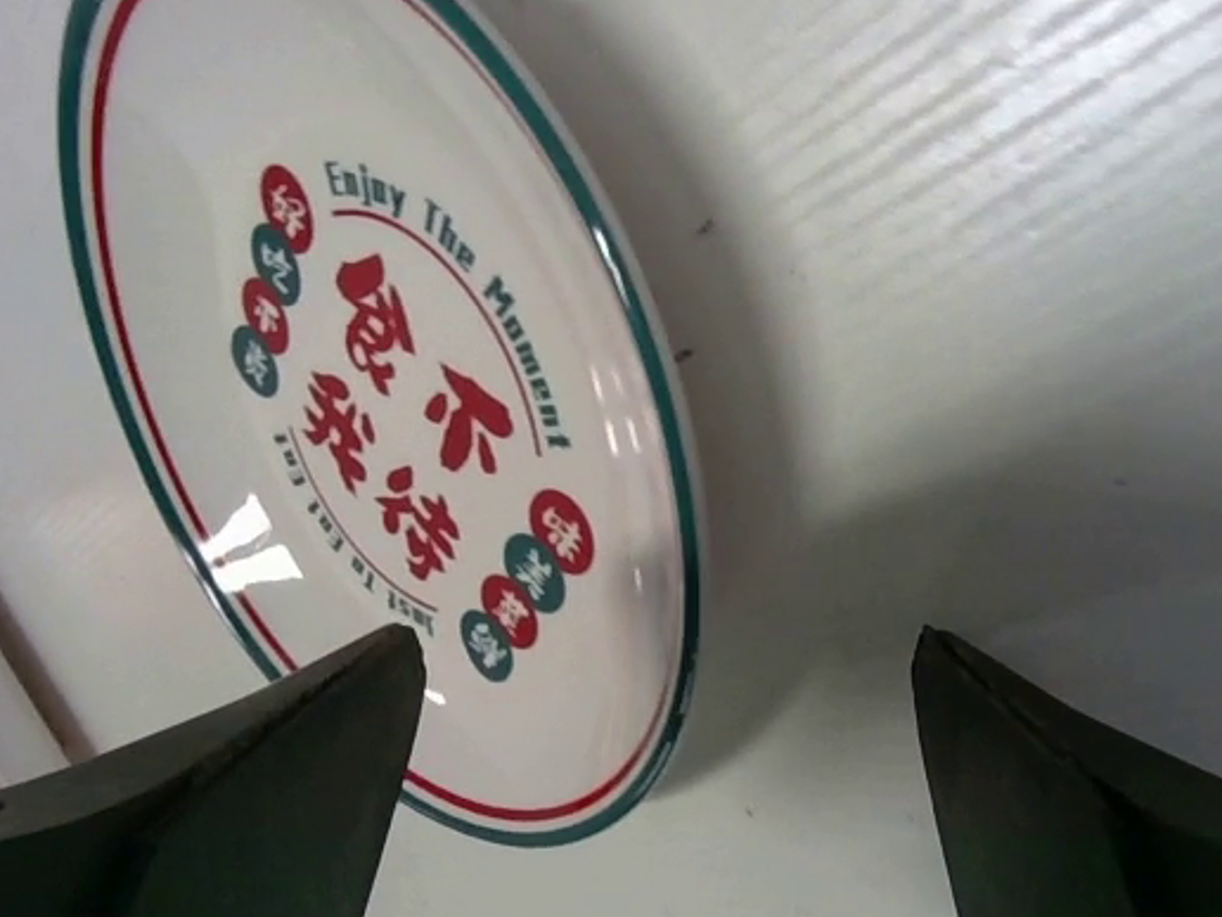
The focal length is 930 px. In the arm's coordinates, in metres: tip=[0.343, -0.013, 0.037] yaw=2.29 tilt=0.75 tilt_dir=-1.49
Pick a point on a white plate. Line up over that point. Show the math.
White plate: pixel (387, 366)
Going straight down, the gripper lands at: (763, 584)
Offset right in the image: about -0.099 m
Offset up in the image: about 0.025 m
Image right, in the arm's axes = (cos(yaw), sin(yaw)) = (cos(2.29), sin(2.29)) = (-0.659, 0.752)
Image up, in the arm's axes = (-sin(yaw), cos(yaw)) = (-0.752, -0.659)
Move = offset right * image right + offset up * image up = -0.099 * (-0.659, 0.752) + 0.025 * (-0.752, -0.659) = (0.046, -0.091) m
New position = tip + move = (0.343, -0.013) + (0.046, -0.091) = (0.389, -0.104) m
Distance to move = sqrt(0.046^2 + (-0.091)^2) = 0.102 m
Lined up before the move (within 0.02 m)? 0.102 >= 0.02, so no
